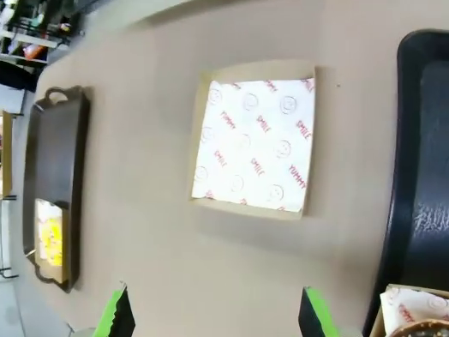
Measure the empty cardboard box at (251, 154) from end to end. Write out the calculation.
Actual size ≈ 15.9 cm
Edges: (246, 215), (259, 62)
Apparent size = √((259 − 246)² + (215 − 62)²) = 154 px
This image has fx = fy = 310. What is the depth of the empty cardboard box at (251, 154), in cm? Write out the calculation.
Distance = focal length × actual size / apparent size = 310 × 15.9 / 154 = 32.0 cm
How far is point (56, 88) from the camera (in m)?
0.560
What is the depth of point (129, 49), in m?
0.443
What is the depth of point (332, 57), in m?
0.255
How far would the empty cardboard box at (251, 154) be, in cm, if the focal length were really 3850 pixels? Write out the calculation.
Distance = focal length × actual size / apparent size = 3850 × 15.9 / 154 = 397.5 cm
